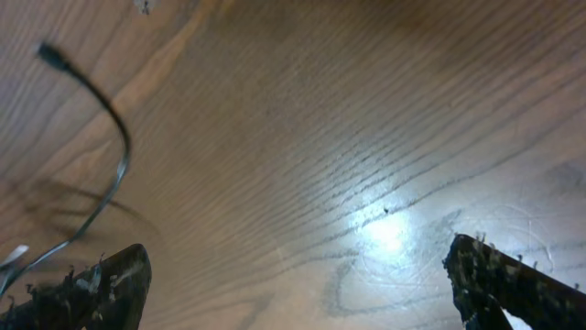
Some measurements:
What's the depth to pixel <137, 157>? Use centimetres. Pixel <137, 157> sits about 24.3 cm away.
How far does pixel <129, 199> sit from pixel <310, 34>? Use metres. Estimated: 0.208 m.
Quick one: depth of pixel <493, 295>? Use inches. Its depth is about 3.0 in.
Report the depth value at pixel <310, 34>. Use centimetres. Maybe 17.2 cm.
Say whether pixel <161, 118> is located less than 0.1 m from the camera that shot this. No.
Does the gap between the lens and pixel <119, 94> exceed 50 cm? No.
